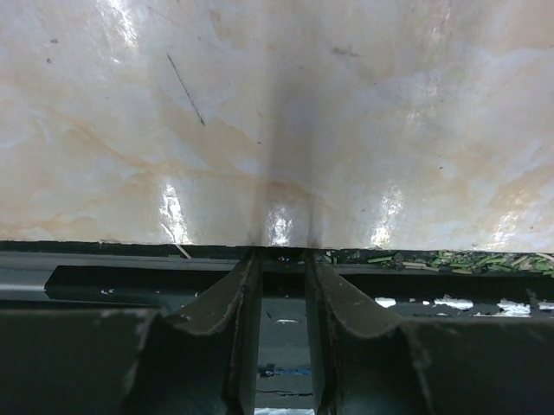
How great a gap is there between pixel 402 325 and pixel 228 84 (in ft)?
0.242

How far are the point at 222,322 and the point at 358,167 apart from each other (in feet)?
0.201

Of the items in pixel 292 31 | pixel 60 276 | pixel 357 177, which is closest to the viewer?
pixel 292 31

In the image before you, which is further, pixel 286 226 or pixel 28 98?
pixel 286 226

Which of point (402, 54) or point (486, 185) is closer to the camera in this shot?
point (402, 54)

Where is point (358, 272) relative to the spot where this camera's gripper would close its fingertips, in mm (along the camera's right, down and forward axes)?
(35, 11, 8)

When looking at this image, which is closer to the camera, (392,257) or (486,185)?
(486,185)

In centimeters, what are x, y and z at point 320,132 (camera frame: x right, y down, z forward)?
(1.1, -2.1, 9.6)

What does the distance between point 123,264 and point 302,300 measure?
8.5 centimetres

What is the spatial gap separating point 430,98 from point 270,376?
0.161 metres

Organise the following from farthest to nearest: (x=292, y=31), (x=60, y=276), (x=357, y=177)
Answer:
(x=60, y=276)
(x=357, y=177)
(x=292, y=31)

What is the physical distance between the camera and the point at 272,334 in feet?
0.541

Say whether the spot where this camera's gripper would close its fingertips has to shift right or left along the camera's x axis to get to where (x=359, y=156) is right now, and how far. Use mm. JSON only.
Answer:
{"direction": "right", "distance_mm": 22}

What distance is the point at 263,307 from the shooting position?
0.152 meters

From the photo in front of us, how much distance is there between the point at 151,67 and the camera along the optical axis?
0.085 meters

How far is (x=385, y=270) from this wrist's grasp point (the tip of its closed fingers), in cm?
5.0

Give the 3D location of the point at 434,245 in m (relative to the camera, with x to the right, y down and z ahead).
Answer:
(0.057, 0.014, 0.125)

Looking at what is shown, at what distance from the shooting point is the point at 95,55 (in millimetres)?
83

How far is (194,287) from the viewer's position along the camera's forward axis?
5.87 inches

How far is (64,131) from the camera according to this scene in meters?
0.097

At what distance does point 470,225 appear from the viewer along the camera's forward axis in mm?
118

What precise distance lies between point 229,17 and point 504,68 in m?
0.068

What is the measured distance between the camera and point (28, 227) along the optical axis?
0.123 metres

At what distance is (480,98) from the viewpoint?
8.8 centimetres

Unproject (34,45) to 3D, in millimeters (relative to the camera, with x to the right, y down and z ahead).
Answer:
(-61, -40, 82)

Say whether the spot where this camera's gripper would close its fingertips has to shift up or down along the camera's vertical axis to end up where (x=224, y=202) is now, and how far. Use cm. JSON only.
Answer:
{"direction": "up", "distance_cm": 2.1}
